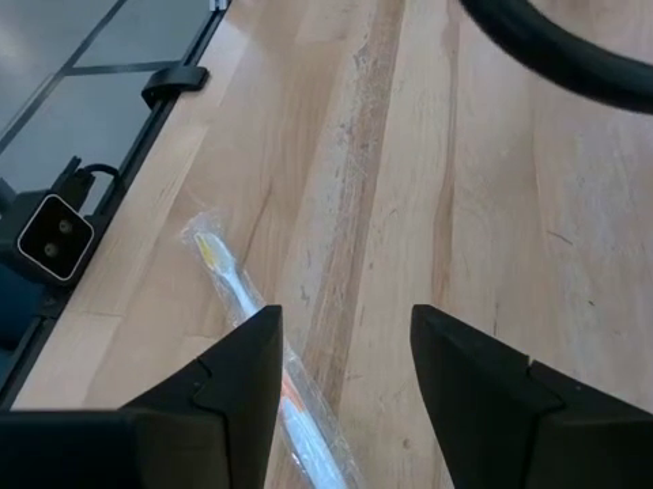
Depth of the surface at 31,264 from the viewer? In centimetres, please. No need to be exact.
25
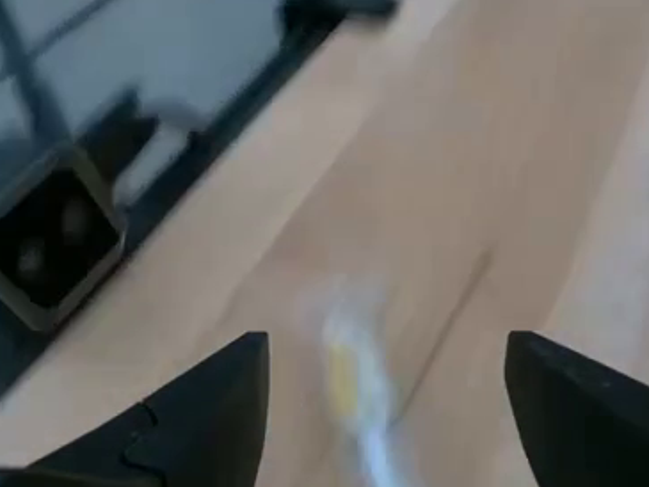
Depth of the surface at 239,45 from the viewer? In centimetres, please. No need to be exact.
29
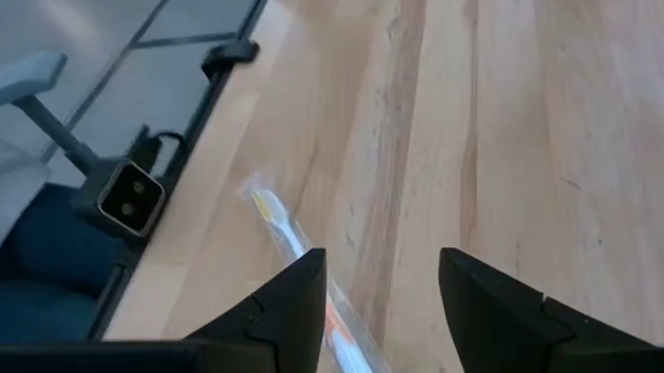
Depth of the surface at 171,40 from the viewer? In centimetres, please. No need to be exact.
188
